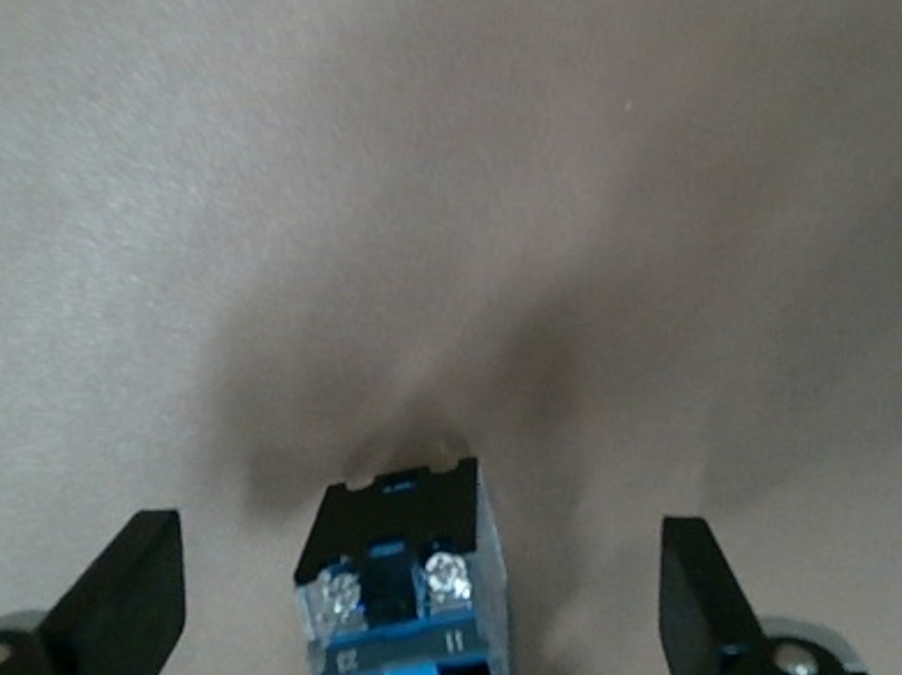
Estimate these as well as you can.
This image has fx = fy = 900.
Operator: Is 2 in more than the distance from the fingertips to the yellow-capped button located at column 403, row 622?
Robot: yes
